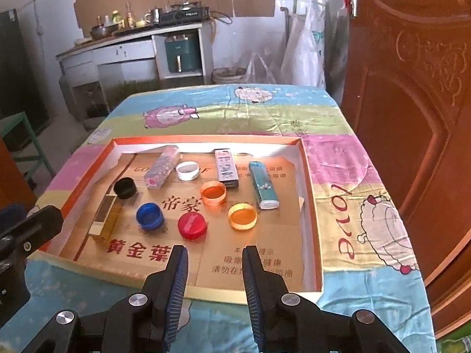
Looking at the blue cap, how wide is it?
1.2 inches
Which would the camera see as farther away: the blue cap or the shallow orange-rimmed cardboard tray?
the blue cap
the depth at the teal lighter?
11.4 inches
